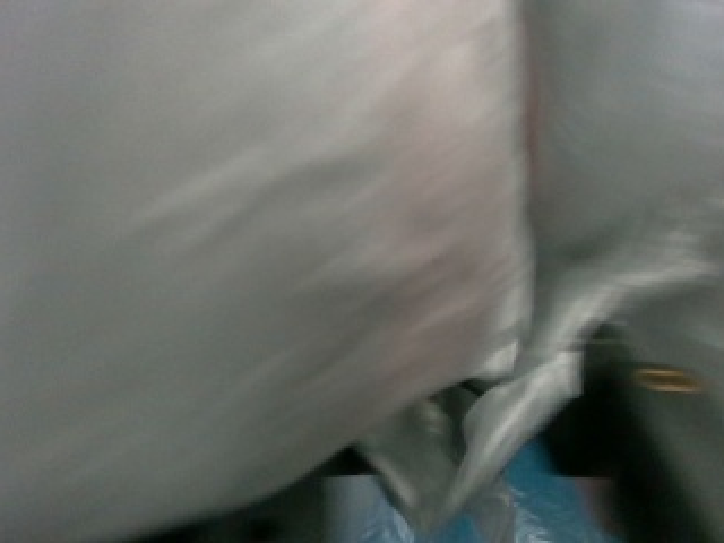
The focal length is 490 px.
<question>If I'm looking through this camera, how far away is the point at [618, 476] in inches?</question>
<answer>It's roughly 2.5 inches from the lens.</answer>
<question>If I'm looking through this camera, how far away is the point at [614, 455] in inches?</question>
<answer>It's roughly 2.6 inches from the lens.</answer>
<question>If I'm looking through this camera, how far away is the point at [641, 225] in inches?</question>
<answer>It's roughly 3.2 inches from the lens.</answer>
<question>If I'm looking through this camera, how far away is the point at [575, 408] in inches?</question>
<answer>It's roughly 2.8 inches from the lens.</answer>
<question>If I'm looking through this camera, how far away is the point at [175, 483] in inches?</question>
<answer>It's roughly 2.2 inches from the lens.</answer>
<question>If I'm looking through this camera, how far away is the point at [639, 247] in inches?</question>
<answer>It's roughly 3.1 inches from the lens.</answer>
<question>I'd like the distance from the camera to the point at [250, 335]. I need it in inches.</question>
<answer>Roughly 2.3 inches from the viewpoint.</answer>
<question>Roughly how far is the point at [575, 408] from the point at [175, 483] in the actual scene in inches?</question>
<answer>That's roughly 2.1 inches.</answer>
